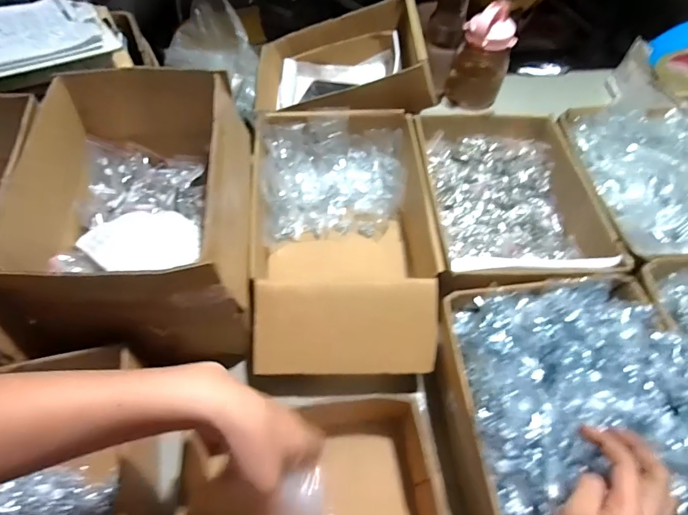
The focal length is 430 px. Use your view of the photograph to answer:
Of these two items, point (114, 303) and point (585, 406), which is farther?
point (114, 303)

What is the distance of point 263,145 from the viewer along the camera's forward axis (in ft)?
2.188

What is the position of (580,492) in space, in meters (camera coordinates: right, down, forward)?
(0.201, 0.200, 0.371)

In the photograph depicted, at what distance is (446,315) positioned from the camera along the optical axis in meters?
0.534

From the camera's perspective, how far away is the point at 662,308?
53.9 cm

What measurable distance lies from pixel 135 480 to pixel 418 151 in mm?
560

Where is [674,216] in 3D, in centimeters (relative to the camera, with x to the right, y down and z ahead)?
(50.1, -6.3, 64.9)

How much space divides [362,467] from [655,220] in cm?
57.1

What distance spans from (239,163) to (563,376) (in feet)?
1.526

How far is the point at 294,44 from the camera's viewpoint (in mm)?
819

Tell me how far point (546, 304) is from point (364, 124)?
402mm

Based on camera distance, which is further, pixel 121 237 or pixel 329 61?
pixel 329 61

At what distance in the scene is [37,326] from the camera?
1.595 ft

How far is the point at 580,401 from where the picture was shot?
45.5 cm

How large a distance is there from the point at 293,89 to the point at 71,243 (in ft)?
1.541

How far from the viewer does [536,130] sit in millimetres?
731

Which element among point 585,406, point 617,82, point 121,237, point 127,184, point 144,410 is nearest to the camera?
point 144,410

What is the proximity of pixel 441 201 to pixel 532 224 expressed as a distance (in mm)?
154

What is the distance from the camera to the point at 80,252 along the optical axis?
0.571 m

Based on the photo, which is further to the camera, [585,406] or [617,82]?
[617,82]

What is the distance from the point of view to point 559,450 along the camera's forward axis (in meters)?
0.423

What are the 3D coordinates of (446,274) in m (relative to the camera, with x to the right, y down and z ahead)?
(0.132, 0.021, 0.552)

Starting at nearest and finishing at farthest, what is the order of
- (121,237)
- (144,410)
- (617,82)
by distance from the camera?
(144,410)
(121,237)
(617,82)
